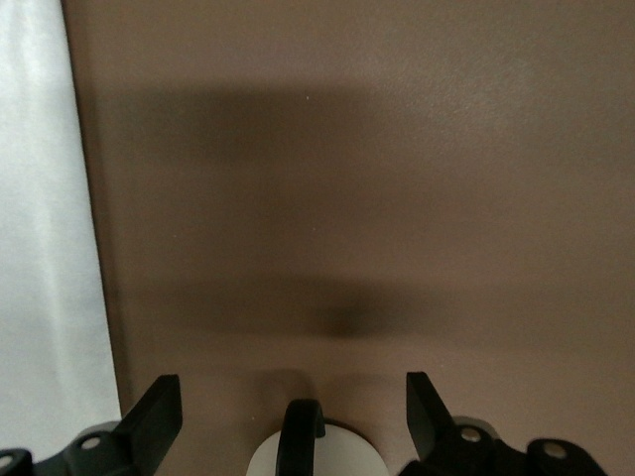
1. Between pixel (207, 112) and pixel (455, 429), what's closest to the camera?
pixel (455, 429)
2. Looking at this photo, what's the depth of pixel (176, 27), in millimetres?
173
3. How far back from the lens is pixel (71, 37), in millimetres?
177
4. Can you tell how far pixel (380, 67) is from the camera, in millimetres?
172
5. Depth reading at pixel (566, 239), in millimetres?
189
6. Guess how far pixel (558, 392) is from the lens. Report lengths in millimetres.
215
